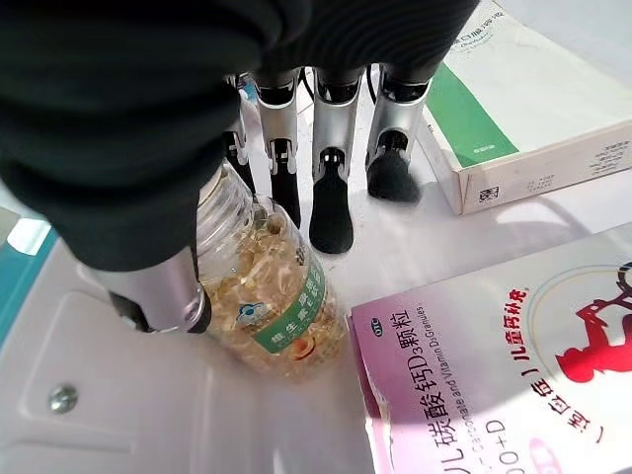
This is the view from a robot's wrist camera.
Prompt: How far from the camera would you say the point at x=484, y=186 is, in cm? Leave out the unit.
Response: 15.3

